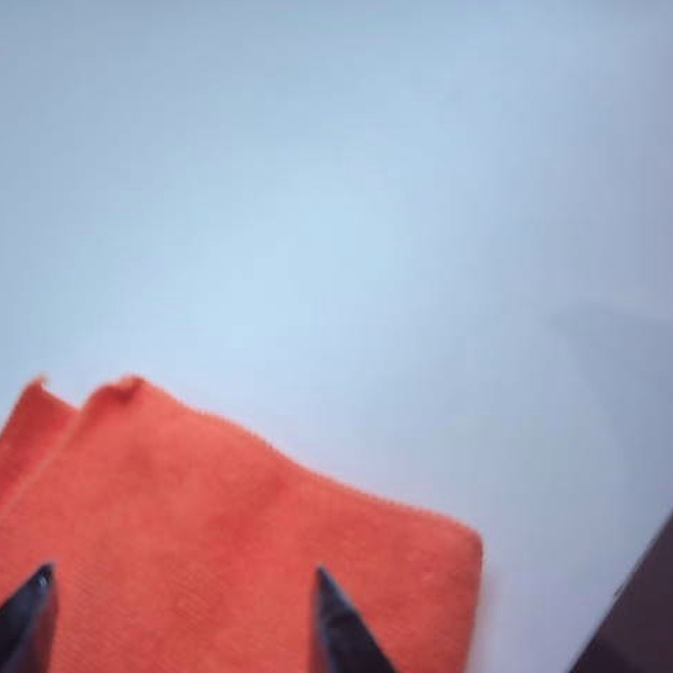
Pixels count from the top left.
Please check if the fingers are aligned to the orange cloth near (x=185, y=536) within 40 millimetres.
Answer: No
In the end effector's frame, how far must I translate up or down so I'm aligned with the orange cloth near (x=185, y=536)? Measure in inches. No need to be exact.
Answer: Down 3 inches
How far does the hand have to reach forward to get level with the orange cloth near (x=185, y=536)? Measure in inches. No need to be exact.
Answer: About 4 inches
